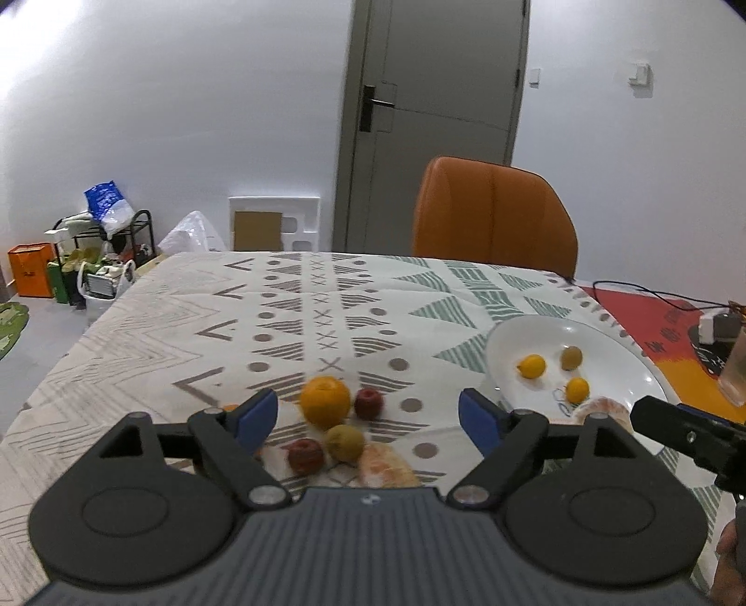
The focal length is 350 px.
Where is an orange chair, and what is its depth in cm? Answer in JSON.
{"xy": [494, 216], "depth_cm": 80.4}
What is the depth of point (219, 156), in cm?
144.9
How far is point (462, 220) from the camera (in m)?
0.754
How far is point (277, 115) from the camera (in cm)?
139.1
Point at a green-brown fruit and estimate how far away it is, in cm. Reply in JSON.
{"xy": [344, 442], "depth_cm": 21.7}
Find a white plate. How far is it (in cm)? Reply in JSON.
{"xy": [513, 339], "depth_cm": 32.7}
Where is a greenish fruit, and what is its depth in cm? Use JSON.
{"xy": [572, 358], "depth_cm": 31.6}
